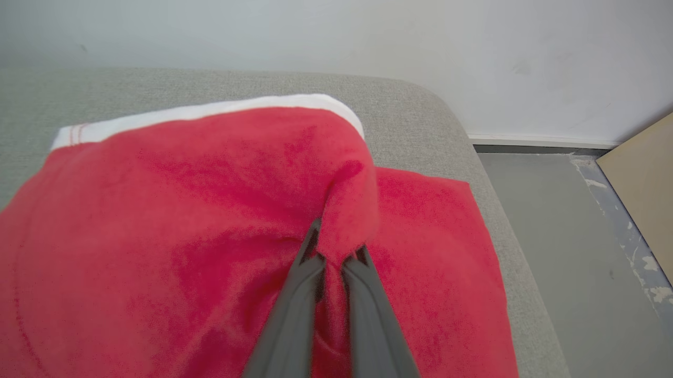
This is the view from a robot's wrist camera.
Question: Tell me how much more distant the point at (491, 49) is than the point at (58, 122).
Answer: Depth difference is 26.9 cm.

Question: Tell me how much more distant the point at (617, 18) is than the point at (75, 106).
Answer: Depth difference is 22.7 cm.

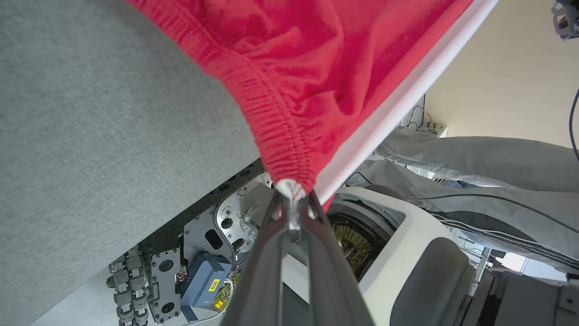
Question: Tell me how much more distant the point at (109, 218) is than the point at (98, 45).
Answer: Depth difference is 4.1 cm.

